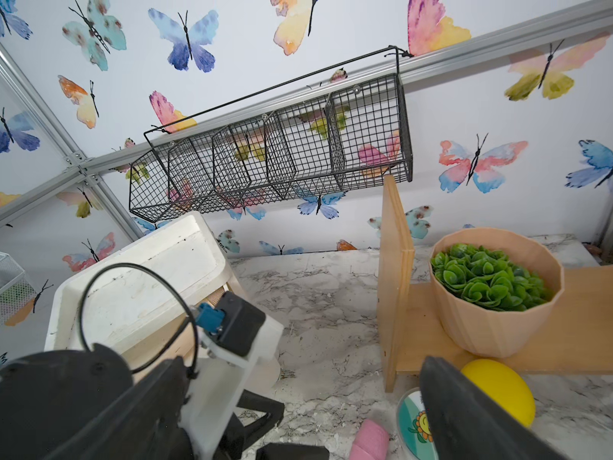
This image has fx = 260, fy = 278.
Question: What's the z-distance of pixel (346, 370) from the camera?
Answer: approximately 483 millimetres

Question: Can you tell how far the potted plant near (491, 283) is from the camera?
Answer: approximately 311 millimetres

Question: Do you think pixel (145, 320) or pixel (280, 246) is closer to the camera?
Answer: pixel (145, 320)

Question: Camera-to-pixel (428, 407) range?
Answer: approximately 97 millimetres

